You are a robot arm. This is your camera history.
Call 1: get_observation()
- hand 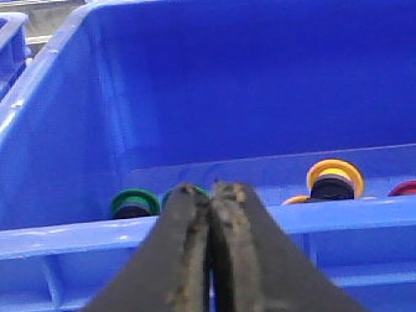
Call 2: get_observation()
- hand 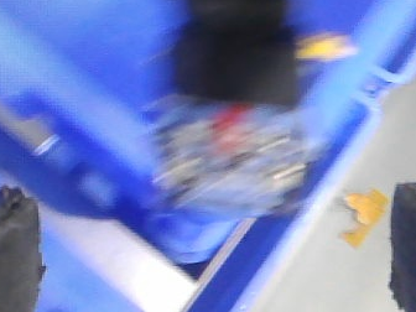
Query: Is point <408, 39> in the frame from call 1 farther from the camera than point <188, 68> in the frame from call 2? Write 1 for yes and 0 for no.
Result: 1
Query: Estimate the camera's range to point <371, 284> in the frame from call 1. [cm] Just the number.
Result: 22.7
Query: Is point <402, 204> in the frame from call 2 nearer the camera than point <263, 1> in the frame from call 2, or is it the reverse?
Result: point <402, 204> in the frame from call 2
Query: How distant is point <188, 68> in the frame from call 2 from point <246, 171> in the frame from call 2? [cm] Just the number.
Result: 3.3
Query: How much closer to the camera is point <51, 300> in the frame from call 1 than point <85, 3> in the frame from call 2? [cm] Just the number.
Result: 19.6
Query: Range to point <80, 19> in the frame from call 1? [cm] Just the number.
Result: 46.0
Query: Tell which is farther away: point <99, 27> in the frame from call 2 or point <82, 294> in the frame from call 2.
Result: point <99, 27> in the frame from call 2
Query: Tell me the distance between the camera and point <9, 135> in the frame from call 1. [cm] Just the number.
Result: 30.0
